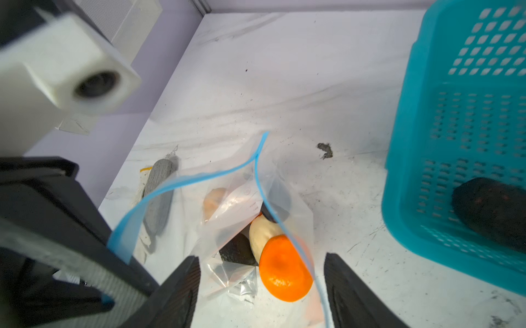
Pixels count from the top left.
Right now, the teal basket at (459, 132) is thirty-two centimetres from the gripper tips.
